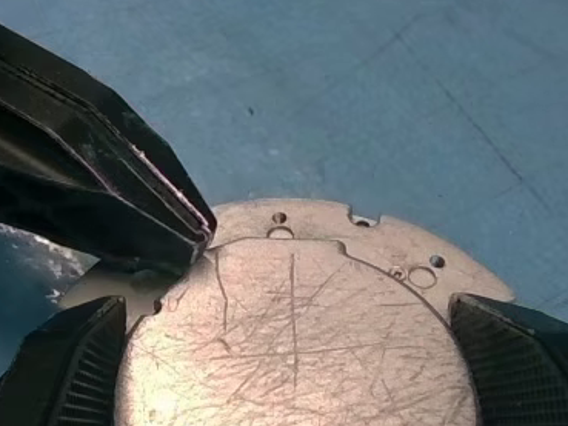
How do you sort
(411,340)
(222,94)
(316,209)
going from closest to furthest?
(411,340) → (316,209) → (222,94)

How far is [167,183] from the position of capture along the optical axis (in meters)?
0.103

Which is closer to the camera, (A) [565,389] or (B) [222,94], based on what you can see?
(A) [565,389]

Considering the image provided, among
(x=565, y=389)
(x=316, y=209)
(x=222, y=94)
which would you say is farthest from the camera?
(x=222, y=94)

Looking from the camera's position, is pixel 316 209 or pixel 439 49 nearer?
pixel 316 209

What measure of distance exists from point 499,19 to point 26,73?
20.8 cm

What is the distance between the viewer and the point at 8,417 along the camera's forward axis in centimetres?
6.5

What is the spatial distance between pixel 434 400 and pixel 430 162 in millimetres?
120

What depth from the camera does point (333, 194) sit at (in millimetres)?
185

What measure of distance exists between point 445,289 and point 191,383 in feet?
0.160

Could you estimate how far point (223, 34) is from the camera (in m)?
0.230

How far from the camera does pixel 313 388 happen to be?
89 millimetres

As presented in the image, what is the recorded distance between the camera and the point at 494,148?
0.207 m

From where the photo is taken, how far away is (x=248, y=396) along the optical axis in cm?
8.8

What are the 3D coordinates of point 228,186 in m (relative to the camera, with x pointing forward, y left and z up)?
(0.181, 0.017, 0.008)

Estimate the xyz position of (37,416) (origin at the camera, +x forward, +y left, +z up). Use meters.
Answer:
(0.065, 0.028, -0.023)

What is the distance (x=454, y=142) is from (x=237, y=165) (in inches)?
2.83

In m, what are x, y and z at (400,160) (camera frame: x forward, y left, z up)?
(0.198, -0.036, 0.016)

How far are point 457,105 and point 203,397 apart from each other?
0.162 m

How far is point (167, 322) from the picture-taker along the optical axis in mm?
97

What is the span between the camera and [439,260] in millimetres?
118

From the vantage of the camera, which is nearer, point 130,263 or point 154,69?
point 130,263
